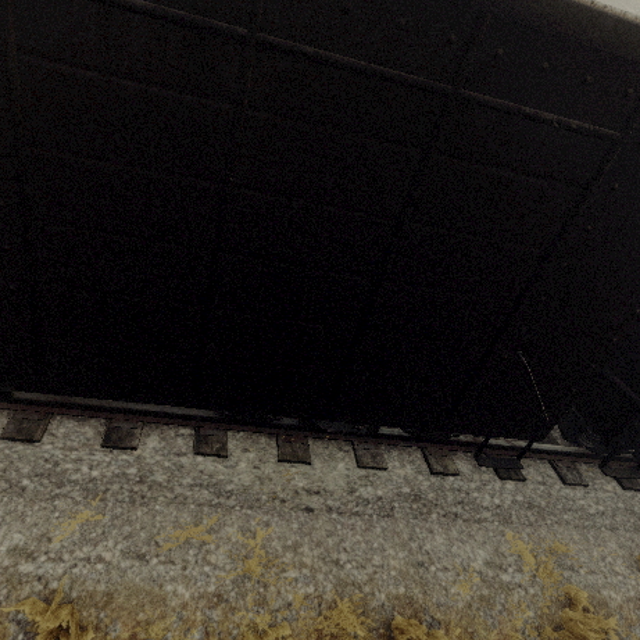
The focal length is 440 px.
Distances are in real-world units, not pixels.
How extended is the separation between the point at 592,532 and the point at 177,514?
5401mm

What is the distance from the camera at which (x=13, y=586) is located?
11.9ft

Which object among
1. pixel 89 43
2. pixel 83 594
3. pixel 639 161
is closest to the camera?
pixel 89 43

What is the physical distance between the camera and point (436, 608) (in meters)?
4.71

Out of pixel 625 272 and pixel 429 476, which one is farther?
pixel 429 476

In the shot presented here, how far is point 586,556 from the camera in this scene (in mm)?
5776

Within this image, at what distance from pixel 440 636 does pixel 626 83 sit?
16.4 feet

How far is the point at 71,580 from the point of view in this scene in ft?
12.4

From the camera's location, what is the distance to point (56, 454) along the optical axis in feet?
15.0

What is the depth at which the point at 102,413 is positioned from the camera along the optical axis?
5.09m

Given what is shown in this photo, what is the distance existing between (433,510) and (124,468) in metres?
3.75

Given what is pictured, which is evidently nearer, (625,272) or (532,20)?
(532,20)

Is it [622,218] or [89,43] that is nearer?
[89,43]

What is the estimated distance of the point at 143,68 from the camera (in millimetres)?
2614

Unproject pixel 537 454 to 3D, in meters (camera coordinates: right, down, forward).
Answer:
(3.17, 2.01, 6.80)

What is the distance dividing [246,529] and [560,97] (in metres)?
4.70

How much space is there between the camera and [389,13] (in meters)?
2.70

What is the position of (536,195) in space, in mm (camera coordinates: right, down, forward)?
(1608, -931, 3532)

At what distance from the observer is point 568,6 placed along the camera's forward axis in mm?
2816

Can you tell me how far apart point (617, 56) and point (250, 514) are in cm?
502

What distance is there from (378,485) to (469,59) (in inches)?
179

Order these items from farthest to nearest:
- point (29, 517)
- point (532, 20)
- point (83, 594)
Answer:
1. point (29, 517)
2. point (83, 594)
3. point (532, 20)

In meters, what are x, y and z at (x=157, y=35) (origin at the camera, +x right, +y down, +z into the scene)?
(-0.95, -1.63, 2.54)
